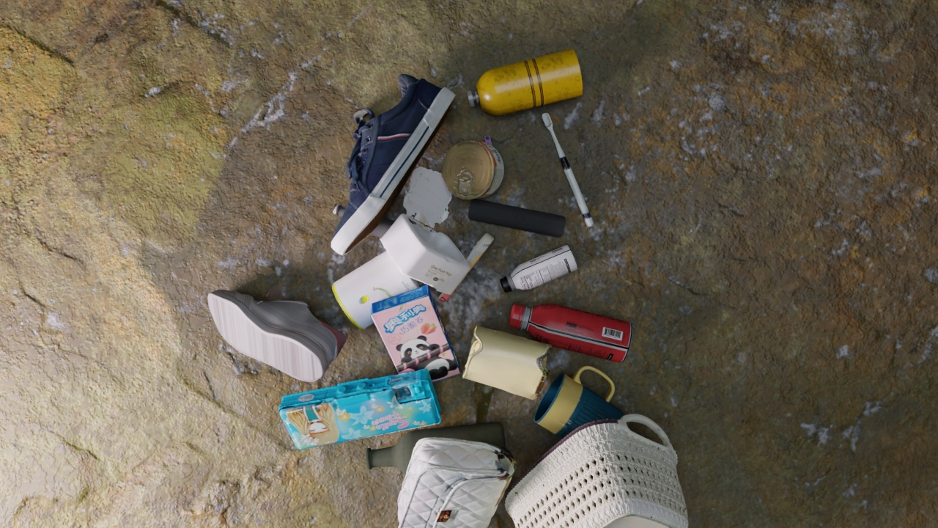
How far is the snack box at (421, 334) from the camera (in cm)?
98.4
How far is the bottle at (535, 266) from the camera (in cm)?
100.8
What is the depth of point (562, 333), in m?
0.96
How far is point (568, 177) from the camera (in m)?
1.01
